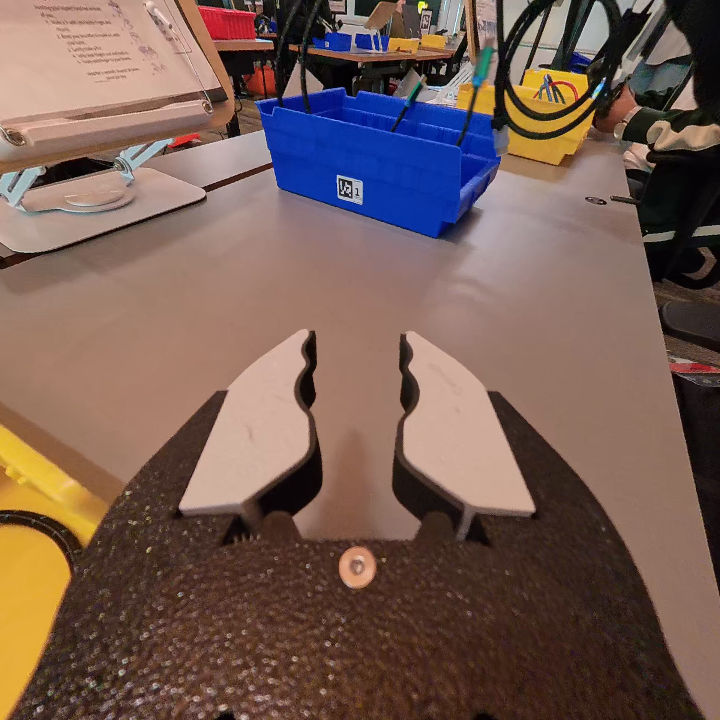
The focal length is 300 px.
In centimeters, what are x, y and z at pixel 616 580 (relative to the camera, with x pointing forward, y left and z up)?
(5.1, -4.3, -3.7)

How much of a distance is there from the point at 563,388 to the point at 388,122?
51.2 centimetres

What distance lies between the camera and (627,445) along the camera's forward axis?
0.210 m

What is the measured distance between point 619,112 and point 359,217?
3.162 feet

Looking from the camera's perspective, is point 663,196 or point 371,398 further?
point 663,196

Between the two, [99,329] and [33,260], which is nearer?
[99,329]

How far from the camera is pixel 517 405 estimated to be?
0.227 meters

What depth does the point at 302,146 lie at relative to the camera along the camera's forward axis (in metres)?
0.399

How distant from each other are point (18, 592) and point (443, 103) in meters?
1.483

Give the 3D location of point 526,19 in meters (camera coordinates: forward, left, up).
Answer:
(0.274, -0.151, 0.309)

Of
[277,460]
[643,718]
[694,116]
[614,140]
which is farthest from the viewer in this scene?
[614,140]

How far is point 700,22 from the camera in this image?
233 millimetres

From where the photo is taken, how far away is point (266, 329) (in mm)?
262

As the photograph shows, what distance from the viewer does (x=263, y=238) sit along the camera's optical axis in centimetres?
36.5

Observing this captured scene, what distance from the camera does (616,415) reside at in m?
0.226

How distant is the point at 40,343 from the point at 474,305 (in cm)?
37.2

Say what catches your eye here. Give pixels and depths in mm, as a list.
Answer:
- grey plug (500,140): 379 mm
- grey table (272,292): 297 mm
- paper stand (97,78): 272 mm
- blue bin (374,163): 367 mm

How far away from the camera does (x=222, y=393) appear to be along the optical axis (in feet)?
0.296
